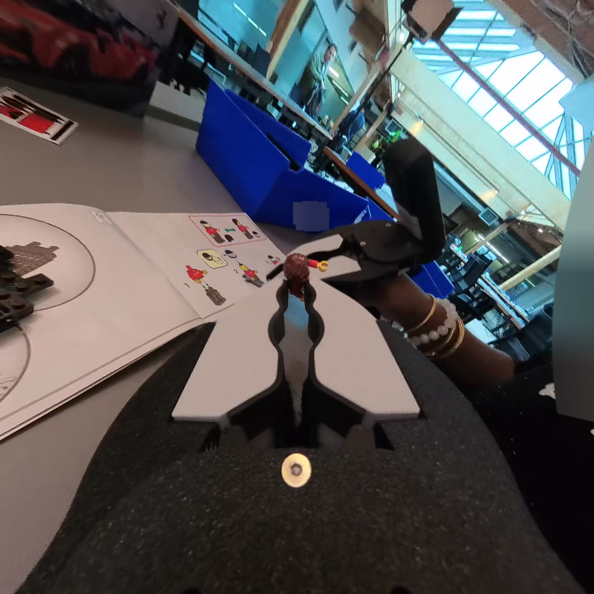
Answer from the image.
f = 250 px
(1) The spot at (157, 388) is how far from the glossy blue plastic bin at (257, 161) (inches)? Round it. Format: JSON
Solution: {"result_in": 14}
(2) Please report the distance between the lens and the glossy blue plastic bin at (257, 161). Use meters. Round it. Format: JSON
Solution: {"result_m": 0.34}
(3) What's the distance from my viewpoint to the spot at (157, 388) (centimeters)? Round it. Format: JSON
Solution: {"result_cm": 7}
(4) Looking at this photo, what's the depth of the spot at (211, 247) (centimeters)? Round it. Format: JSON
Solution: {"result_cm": 26}
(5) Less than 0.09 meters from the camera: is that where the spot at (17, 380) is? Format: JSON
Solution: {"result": false}
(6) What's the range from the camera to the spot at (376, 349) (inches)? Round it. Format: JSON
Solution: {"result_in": 3}
